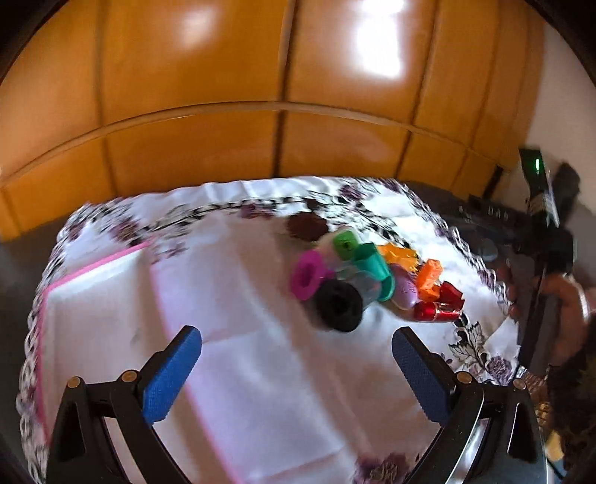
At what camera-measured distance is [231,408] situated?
6.45 inches

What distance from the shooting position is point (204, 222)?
1.092 ft

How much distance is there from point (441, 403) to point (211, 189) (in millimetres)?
454

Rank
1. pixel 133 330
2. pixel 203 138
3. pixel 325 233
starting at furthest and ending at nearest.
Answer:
pixel 203 138 → pixel 325 233 → pixel 133 330

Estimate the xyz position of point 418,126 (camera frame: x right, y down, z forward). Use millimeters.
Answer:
(365, -400, 527)

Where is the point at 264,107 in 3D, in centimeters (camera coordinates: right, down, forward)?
(-6.5, -31.4, 39.2)

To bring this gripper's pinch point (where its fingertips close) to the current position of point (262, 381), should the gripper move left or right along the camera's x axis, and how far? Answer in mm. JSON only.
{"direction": "left", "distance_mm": 31}

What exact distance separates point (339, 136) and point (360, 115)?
82 millimetres

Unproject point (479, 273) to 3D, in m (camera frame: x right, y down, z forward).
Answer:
(0.365, 0.027, 0.347)

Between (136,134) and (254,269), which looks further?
(136,134)

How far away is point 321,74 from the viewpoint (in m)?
0.367

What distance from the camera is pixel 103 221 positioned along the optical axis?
305 mm

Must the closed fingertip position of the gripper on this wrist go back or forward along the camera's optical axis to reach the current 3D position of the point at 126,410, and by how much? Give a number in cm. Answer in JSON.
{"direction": "back", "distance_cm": 8.7}

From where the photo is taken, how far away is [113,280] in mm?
228

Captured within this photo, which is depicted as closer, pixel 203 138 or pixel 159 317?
pixel 159 317

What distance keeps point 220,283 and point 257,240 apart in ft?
0.297

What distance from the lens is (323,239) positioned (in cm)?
29.1

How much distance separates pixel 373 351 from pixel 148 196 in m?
0.465

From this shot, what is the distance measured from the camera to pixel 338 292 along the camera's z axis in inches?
9.00

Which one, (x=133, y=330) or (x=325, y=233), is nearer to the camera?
(x=133, y=330)

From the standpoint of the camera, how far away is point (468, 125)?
56.4 cm

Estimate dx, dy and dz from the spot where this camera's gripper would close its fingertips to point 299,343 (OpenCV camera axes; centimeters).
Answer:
(0.4, 4.9, 9.2)

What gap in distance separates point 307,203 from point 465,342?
0.349 meters

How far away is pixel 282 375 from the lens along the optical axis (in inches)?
7.68

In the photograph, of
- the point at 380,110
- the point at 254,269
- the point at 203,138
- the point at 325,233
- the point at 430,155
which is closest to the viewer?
the point at 254,269

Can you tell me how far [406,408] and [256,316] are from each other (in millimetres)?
189

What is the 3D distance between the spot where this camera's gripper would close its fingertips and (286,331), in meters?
0.108
